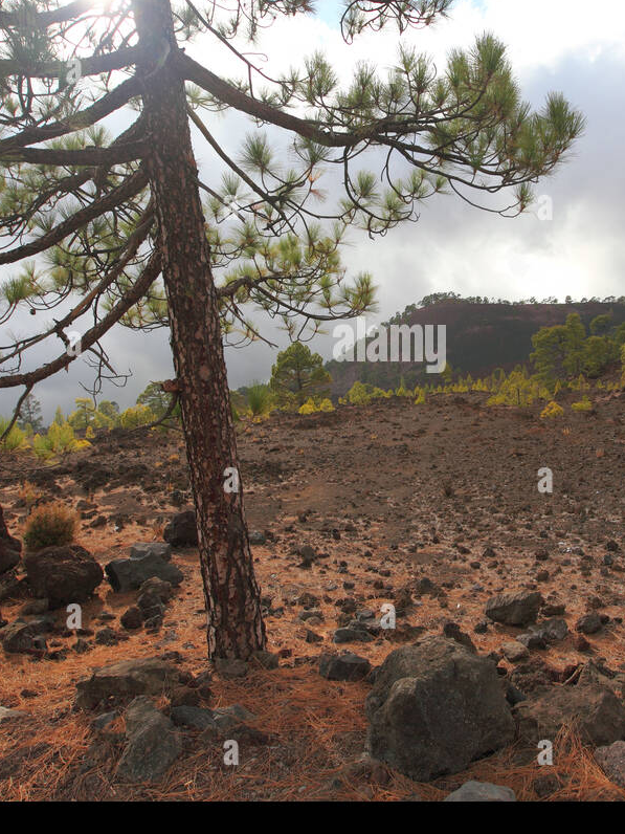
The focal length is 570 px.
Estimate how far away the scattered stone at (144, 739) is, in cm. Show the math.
Edge pixels: (146, 697), (146, 782)
True size ≈ 37.8 cm
Size in the image = 782 - 697 = 85 px
Depth = focal length * true size / size in the image = 570 * 37.8 / 85 = 253.5 cm
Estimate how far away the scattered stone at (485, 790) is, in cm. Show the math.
Edge pixels: (444, 799), (517, 798)
True size ≈ 27.1 cm
Size in the image = sqrt((517 - 444)^2 + (799 - 798)^2) = 73 px
Depth = focal length * true size / size in the image = 570 * 27.1 / 73 = 211.6 cm
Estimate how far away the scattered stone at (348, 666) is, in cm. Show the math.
Edge pixels: (318, 666), (372, 666)
True size ≈ 33.8 cm
Size in the image = 372 - 318 = 54 px
Depth = focal length * true size / size in the image = 570 * 33.8 / 54 = 356.8 cm
